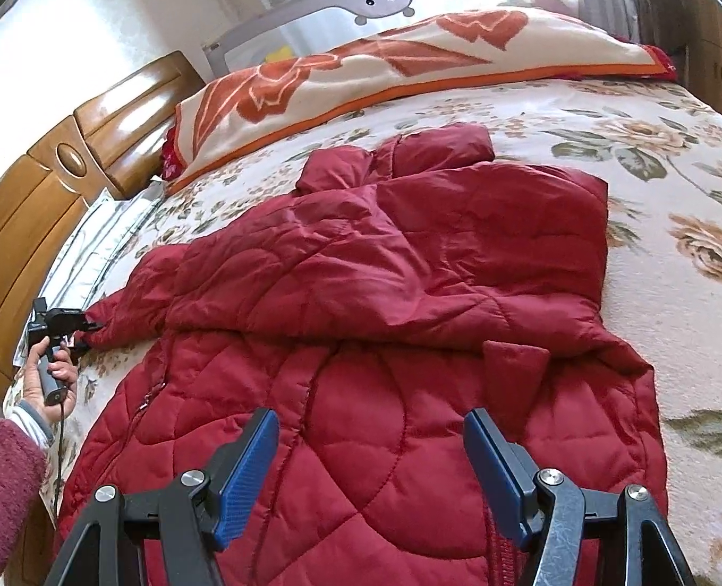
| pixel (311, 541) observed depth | 13.1 centimeters |
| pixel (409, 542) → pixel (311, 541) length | 5.1 centimeters |
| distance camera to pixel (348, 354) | 21.6 centimeters |
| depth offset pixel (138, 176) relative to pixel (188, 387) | 83.3 centimeters |
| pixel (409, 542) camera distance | 12.2 centimeters |
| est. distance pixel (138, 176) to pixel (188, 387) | 127.6 centimeters |
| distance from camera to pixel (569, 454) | 12.3 centimeters |
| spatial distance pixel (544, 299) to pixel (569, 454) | 9.6 centimeters |
